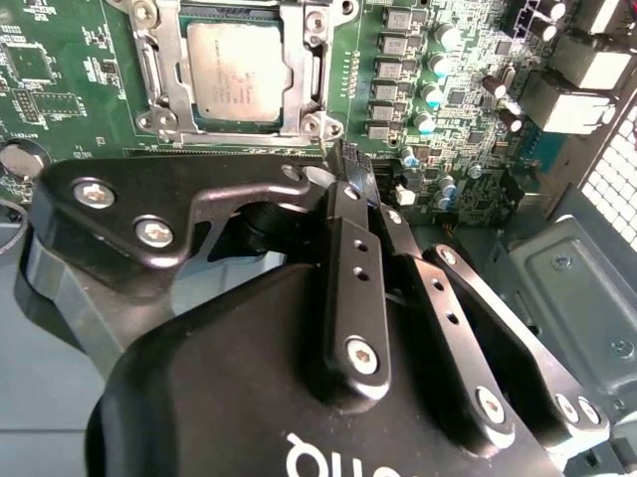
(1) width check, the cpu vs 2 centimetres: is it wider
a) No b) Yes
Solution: b
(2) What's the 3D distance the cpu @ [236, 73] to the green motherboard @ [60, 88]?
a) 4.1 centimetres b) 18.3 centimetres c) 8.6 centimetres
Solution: c
